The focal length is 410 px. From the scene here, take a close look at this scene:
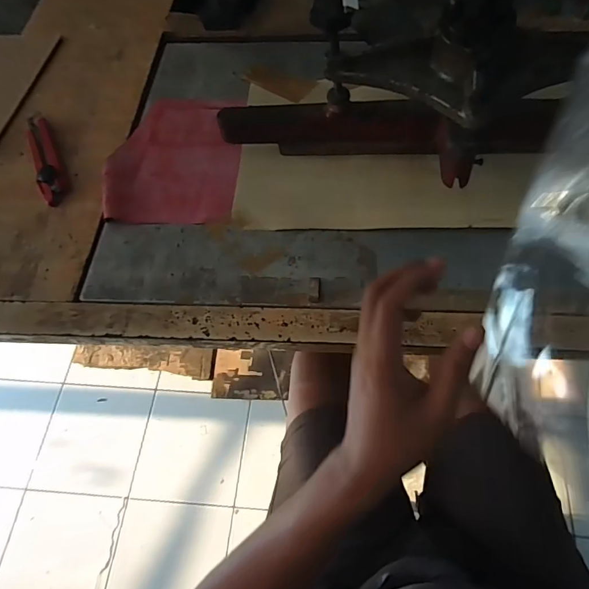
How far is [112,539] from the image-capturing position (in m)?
1.208

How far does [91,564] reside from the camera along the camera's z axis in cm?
119.2

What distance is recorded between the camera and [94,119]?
562 mm

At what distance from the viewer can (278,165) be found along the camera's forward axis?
1.578 feet

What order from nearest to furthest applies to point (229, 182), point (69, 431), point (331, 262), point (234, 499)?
1. point (331, 262)
2. point (229, 182)
3. point (234, 499)
4. point (69, 431)

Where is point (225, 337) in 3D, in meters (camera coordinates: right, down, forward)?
(-0.065, 0.041, 0.411)

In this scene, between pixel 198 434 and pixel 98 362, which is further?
pixel 98 362

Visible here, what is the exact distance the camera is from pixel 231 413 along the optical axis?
4.244 ft

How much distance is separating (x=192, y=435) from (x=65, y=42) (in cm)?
102.7

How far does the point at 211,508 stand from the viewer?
4.004 ft

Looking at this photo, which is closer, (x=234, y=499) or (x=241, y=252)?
(x=241, y=252)

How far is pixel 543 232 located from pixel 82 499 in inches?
56.48

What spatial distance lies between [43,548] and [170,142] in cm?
126.6

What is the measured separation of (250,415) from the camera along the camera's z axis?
128.3 cm

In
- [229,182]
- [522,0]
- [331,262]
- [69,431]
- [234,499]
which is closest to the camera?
[331,262]

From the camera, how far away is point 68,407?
139.2cm

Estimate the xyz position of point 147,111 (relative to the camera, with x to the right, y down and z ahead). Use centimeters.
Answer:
(-18.4, -23.6, 54.8)

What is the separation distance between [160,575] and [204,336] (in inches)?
42.22

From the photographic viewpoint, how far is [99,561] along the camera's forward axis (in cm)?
119.3

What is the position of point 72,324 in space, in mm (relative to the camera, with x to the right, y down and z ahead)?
(-217, 29, 435)

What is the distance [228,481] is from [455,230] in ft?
3.533

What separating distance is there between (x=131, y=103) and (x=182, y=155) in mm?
155
